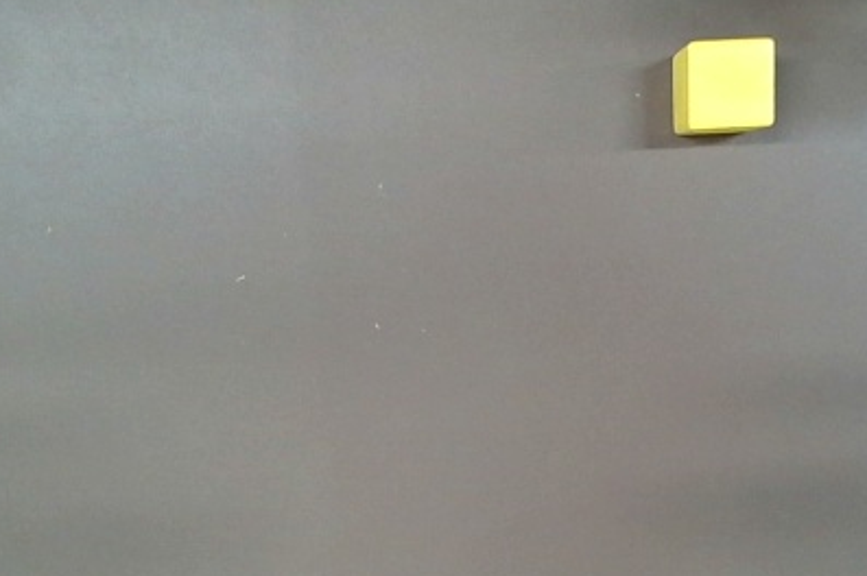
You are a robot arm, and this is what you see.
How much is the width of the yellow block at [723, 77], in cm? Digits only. 5.7
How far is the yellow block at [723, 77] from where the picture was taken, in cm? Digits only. 48.4
